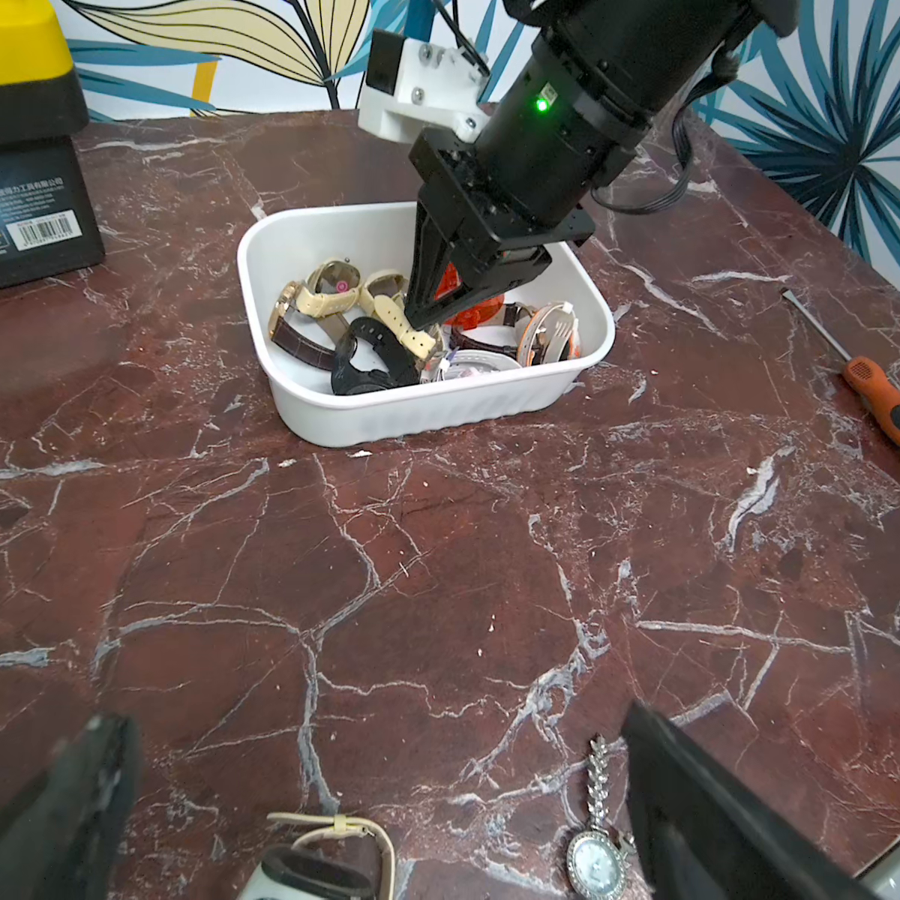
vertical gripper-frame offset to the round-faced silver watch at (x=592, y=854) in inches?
down: 7.1 inches

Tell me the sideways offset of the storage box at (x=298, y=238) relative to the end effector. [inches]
left: 2.3 inches

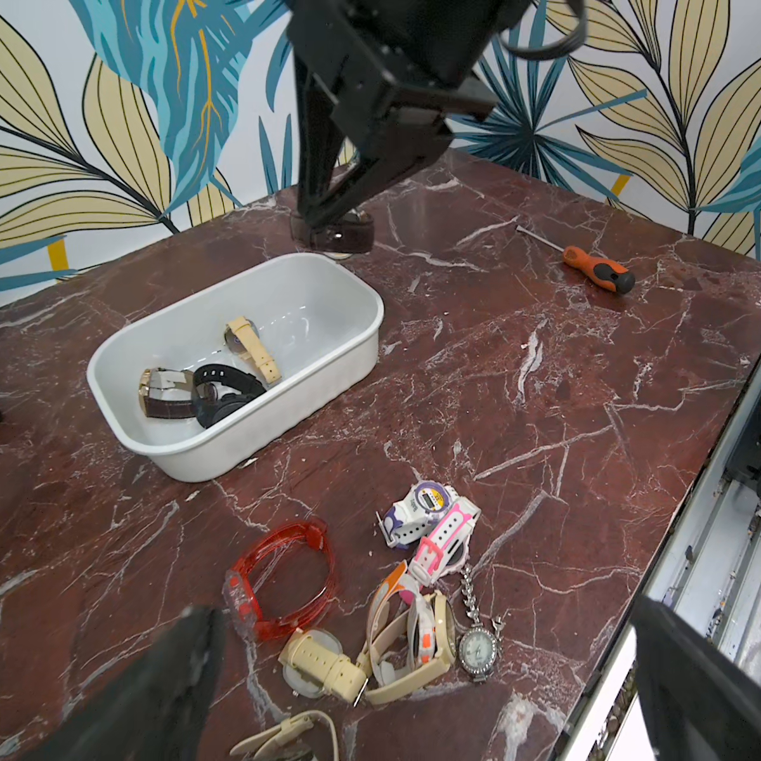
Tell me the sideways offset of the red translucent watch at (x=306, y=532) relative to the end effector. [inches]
left: 3.6 inches

